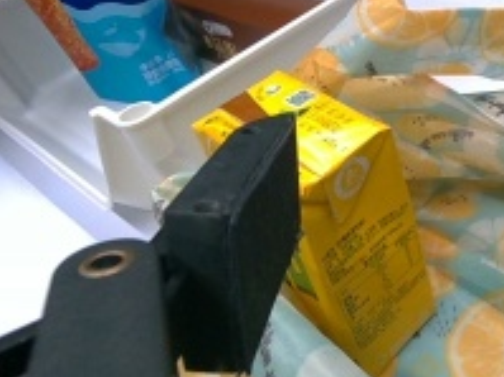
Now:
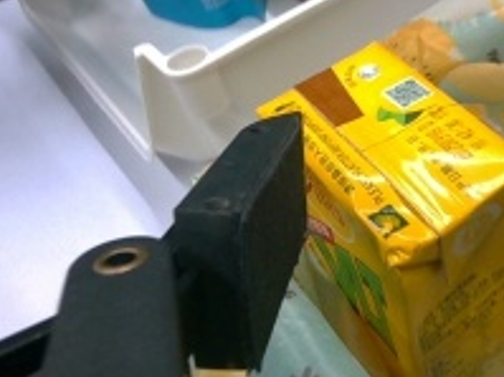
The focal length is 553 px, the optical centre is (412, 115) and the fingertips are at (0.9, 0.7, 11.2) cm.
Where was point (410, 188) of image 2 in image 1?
[303, 156]
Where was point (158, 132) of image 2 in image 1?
[114, 180]
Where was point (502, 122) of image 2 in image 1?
[395, 126]
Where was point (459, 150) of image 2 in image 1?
[335, 126]
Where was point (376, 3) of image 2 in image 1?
[290, 56]
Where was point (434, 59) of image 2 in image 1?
[326, 75]
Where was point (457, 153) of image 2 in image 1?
[333, 128]
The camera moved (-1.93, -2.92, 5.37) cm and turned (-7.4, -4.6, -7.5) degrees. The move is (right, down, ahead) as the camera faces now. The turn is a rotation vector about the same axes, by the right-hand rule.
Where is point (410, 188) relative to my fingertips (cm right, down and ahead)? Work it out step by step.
Match in image 1: (303, 156)
Lens distortion: small
Corrected for the turn = (303, 156) rotated by (7.4, 4.6, 7.5) degrees = (349, 73)
Disparity in y = 73 - 188 = -115 px
Pixels from centre = 73 - 115 = -42 px
Depth = (focal length * move down - pixels from centre * move ahead) / disparity = (553 * (-2.92) - (-42) * 5.37) / (-115) = (-1614.76 - (-225.54)) / (-115) = -1389.22 / (-115) = 12.1 cm
Right of the camera = (x - centre x) * depth / focal length = (410 - 412) * 12.1 / 553 = 0.0 cm
Down from the camera = (y - centre y) * depth / focal length = (188 - 115) * 12.1 / 553 = 1.6 cm
Offset = (right, down, depth) - fingertips = (0.0, 1.6, 12.1) - (0.9, 0.7, 11.2) = (-0.9, 0.9, 0.9) cm
If I closed now, would that point be between the fingertips? maybe
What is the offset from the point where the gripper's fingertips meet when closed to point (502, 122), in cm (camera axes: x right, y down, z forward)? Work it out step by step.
Match in image 1: (395, 126)
Lens distortion: small
Corrected for the turn = (395, 126) rotated by (7.4, 4.6, 7.5) degrees = (443, 55)
Disparity in y = 55 - 122 = -67 px
Pixels from centre = 55 - 115 = -60 px
Depth = (focal length * move down - pixels from centre * move ahead) / disparity = (553 * (-2.92) - (-60) * 5.37) / (-67) = (-1614.76 - (-322.2)) / (-67) = -1292.56 / (-67) = 19.3 cm
Right of the camera = (x - centre x) * depth / focal length = (502 - 412) * 19.3 / 553 = 3.1 cm
Down from the camera = (y - centre y) * depth / focal length = (122 - 115) * 19.3 / 553 = 0.2 cm
Offset = (right, down, depth) - fingertips = (3.1, 0.2, 19.3) - (0.9, 0.7, 11.2) = (2.2, -0.5, 8.1) cm
If I closed now, would that point be between the fingertips? no
